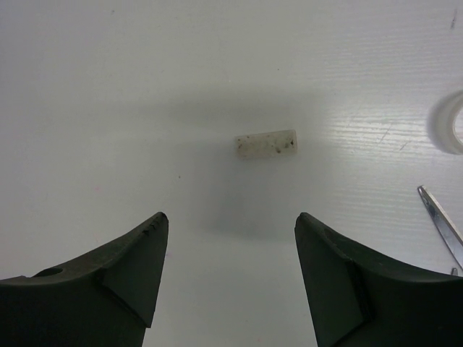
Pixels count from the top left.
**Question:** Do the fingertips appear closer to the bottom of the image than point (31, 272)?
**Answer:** No.

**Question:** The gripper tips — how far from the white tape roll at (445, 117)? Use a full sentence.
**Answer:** From the end effector fingertips to the white tape roll at (445, 117) it is 0.20 metres.

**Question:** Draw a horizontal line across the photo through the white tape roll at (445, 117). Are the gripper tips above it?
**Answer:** No.

